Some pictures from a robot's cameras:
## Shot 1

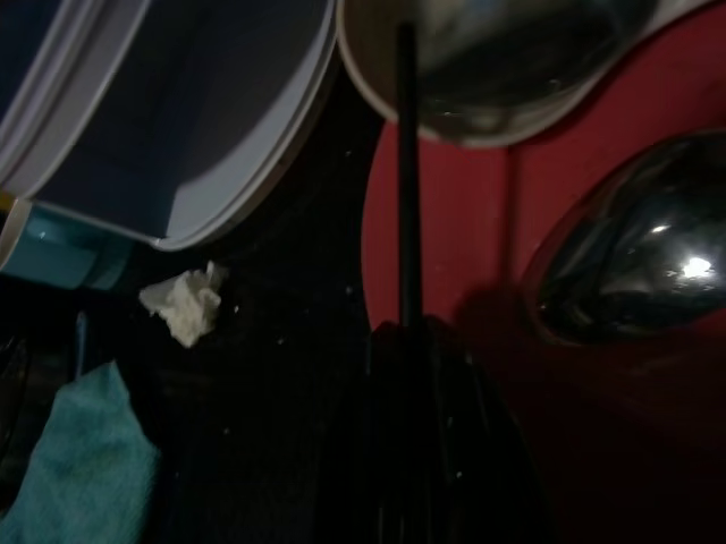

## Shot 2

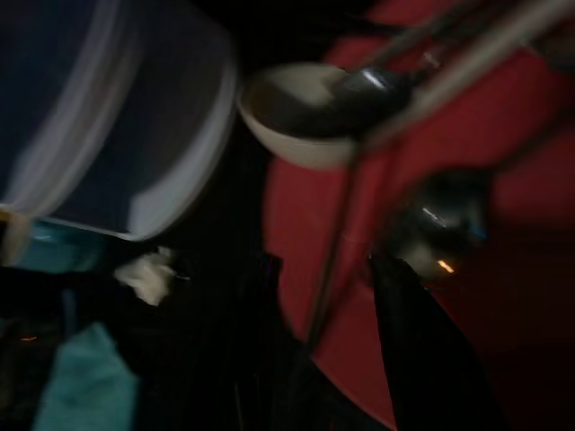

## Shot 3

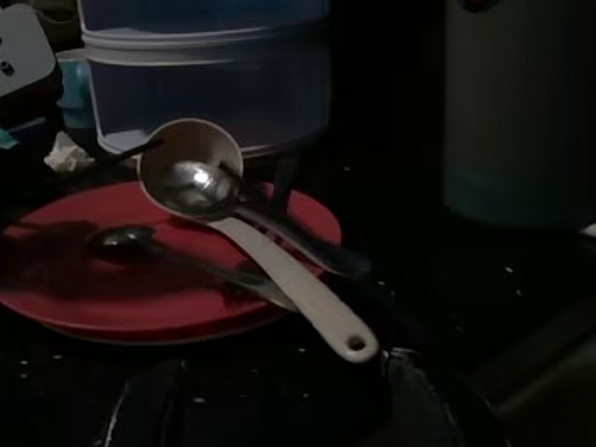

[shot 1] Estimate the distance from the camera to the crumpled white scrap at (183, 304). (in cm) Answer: approximately 26.8 cm
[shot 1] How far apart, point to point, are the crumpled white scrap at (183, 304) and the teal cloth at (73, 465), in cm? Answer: approximately 13.8 cm
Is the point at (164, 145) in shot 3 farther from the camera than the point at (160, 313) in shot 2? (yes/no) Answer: yes
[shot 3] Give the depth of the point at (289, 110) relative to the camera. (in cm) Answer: approximately 59.3 cm
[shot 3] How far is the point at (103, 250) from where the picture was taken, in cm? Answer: approximately 43.3 cm
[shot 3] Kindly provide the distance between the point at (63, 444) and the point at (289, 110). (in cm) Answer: approximately 38.5 cm
